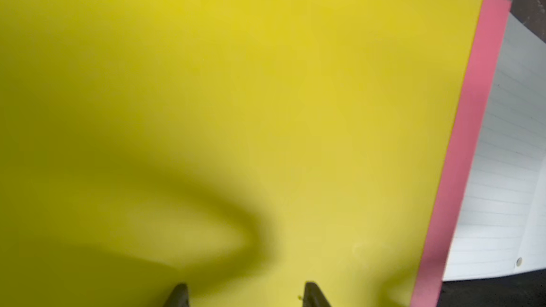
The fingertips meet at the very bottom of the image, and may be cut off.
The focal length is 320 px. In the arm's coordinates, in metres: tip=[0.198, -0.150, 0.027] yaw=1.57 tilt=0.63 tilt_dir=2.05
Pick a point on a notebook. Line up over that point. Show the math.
Notebook: at (222, 98)
Spot straight below the gripper: (226, 274)
Error right in the picture ≈ -0.001 m
Error up in the picture ≈ 0.055 m
Picture right, in the arm's axes = (cos(yaw), sin(yaw)) = (cos(1.57), sin(1.57)) = (0.001, 1.000)
Picture up, in the arm's axes = (-sin(yaw), cos(yaw)) = (-1.000, 0.001)
Move = error right × picture right + error up × picture up = -0.001 × (0.001, 1.000) + 0.055 × (-1.000, 0.001) = (-0.055, -0.001) m
Target = tip + move = (0.198, -0.150) + (-0.055, -0.001) = (0.143, -0.151) m
Length of the move = √((-0.055)² + (-0.001)²) = 0.055 m
Lined up before the move (within 0.02 m)? 0.055 ≥ 0.02, so no
